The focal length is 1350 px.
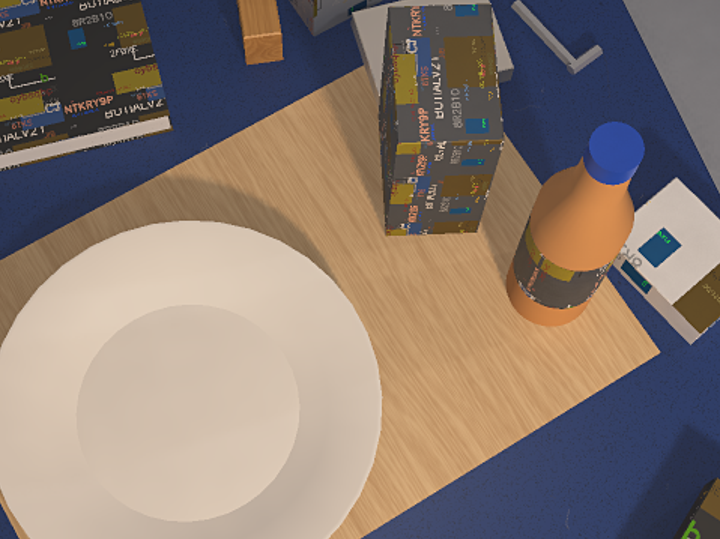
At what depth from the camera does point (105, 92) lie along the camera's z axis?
955 millimetres

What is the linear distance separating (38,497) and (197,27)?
0.364m

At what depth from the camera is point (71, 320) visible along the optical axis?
912mm

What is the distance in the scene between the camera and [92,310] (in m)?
0.917

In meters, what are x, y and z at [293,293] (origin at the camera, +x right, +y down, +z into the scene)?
(-0.045, 0.016, 0.920)

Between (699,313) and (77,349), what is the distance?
1.379 feet

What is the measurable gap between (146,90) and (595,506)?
0.423 m

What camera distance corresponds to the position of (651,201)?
937 millimetres

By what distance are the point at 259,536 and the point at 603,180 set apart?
324 mm

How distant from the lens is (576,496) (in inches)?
35.21

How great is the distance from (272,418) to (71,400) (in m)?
0.135

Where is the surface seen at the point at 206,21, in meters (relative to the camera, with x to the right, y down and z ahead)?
(-0.114, -0.185, 1.006)

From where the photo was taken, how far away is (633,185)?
971mm

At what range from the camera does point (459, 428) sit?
90.7 centimetres

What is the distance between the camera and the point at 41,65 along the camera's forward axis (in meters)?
0.961

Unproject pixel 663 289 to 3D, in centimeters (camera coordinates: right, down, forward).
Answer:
(20.6, 1.3, 91.6)

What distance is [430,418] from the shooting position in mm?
909
